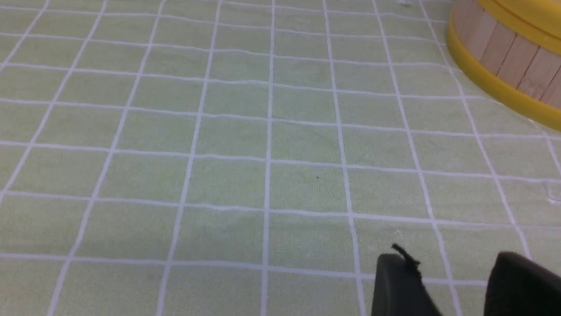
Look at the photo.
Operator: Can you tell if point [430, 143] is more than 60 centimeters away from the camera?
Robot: no
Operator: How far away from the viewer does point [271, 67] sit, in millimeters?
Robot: About 358 millimeters.
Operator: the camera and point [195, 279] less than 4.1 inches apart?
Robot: no
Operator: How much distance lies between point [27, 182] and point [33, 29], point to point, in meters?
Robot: That's roughly 0.164 meters.
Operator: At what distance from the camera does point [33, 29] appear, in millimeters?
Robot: Close to 360 millimeters.
